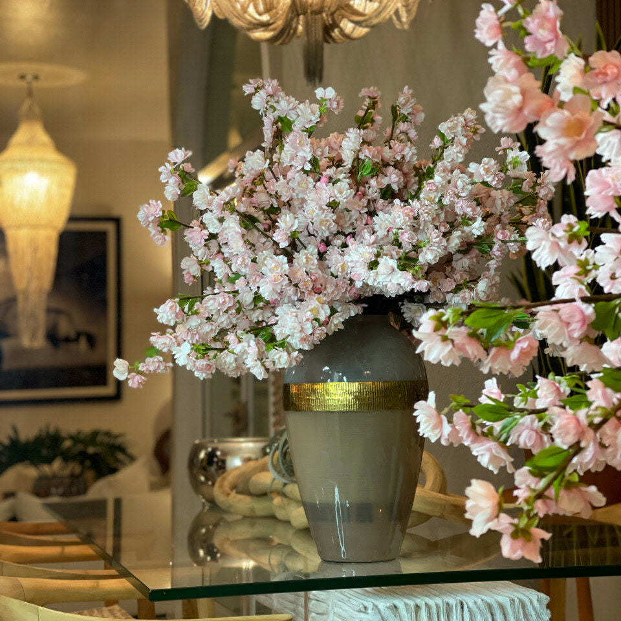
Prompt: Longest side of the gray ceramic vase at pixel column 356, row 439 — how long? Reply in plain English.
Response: It measures roughly 1.4 feet.

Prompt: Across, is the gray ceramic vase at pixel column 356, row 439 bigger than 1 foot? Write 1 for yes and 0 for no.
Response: 0

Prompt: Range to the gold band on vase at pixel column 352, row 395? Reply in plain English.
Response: It's 8.1 feet away.

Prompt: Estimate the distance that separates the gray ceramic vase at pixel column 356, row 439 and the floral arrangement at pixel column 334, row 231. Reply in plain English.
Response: About 1.2 feet.

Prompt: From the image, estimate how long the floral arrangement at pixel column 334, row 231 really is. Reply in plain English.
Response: around 2.7 feet

